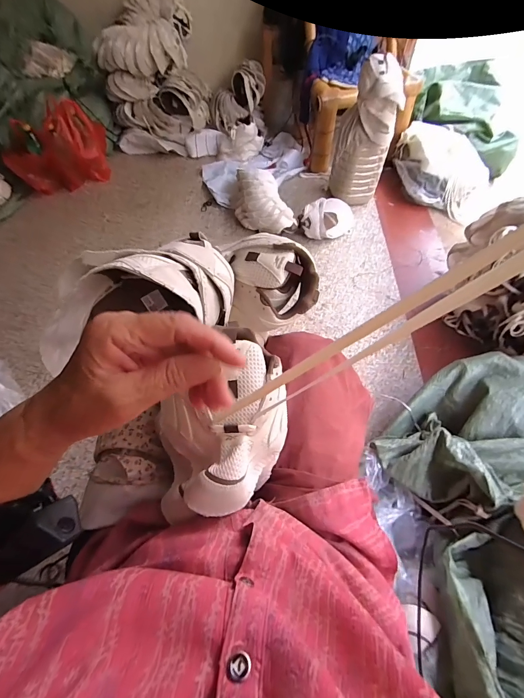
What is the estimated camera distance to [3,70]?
4.303ft

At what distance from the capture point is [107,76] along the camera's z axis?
149.8cm

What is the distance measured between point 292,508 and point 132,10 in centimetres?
209.5

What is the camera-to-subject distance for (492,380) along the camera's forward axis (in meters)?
0.775

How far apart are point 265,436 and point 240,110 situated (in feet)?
6.032

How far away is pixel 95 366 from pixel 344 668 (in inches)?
9.21

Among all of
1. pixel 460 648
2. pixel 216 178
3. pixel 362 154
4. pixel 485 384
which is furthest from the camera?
pixel 216 178

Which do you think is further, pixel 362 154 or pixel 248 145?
pixel 248 145

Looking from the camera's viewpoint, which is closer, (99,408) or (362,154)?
(99,408)

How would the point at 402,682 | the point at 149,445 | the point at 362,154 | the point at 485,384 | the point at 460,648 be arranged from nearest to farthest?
1. the point at 402,682
2. the point at 149,445
3. the point at 460,648
4. the point at 485,384
5. the point at 362,154

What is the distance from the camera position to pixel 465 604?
1.674 ft

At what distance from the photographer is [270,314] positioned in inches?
17.91

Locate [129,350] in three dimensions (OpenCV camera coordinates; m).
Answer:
(-0.078, 0.001, 0.191)

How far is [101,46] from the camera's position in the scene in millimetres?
1429

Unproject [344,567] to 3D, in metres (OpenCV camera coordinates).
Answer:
(0.090, 0.237, 0.351)

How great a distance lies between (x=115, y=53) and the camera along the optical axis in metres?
1.438

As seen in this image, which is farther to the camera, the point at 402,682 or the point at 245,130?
the point at 245,130

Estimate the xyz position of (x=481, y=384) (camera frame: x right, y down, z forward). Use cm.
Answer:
(51.8, 8.5, 76.6)

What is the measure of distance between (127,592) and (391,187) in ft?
5.608

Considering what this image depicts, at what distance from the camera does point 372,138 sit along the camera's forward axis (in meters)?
1.185

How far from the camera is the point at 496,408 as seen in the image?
722 mm

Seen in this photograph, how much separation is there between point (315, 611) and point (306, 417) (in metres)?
0.230

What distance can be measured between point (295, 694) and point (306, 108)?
184.4 centimetres
